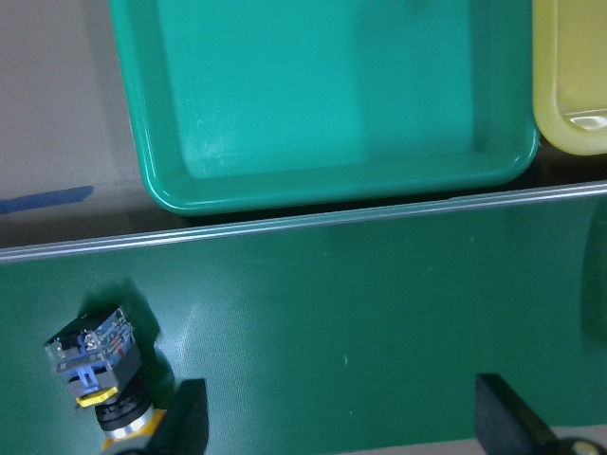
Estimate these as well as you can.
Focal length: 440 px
The spot at pixel column 307, row 230 closer than 16 cm to the lens? (yes/no)
No.
From this vantage point, how far off is the spot at pixel column 419, row 70? Tell me briefly.
Roughly 28.3 cm from the viewpoint.
distance from the spot at pixel column 546, row 108 to the spot at pixel column 31, row 148? Tell me briefly.
About 33.2 cm apart.
Q: distance between the spot at pixel column 589, row 349 and the spot at pixel column 190, row 239? Tell me briefly.
approx 24.0 cm
Figure out whether the spot at pixel column 589, row 349 or the spot at pixel column 31, row 148 is nearer the camera. Tell me briefly.
the spot at pixel column 589, row 349
